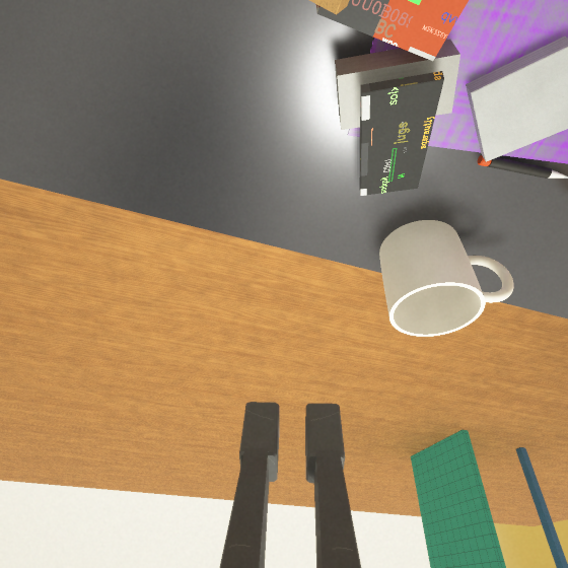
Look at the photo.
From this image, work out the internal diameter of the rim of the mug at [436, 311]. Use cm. 8
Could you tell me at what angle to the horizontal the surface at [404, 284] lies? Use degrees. 90
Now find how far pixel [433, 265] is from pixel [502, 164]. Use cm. 10
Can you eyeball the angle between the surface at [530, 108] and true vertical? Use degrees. 90
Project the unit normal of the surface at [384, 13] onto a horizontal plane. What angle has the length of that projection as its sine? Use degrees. 0
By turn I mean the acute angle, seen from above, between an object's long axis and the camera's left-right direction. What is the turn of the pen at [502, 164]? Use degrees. 12
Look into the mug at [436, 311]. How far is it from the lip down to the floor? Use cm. 8
